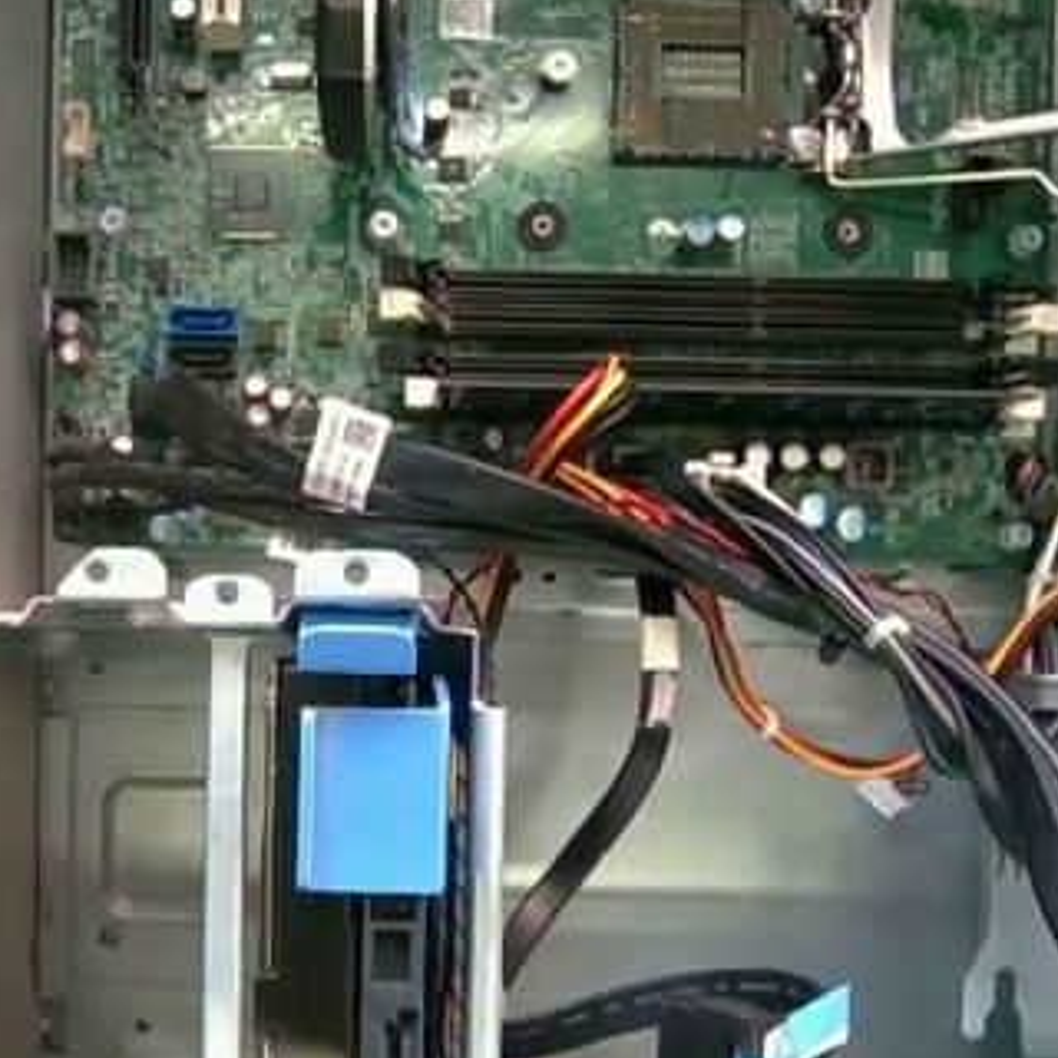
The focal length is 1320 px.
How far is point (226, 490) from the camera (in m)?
0.265
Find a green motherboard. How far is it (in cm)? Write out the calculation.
Pixel: (590, 77)
Endpoints: (54, 224), (1049, 224)
Size in pixels = 1049 - 54 = 995 px
Real size ~ 24.3 cm
Depth = focal length * real size / size in pixels = 1320 * 24.3 / 995 = 32.2 cm
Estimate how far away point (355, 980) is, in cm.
19.1
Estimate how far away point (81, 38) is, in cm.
32.0
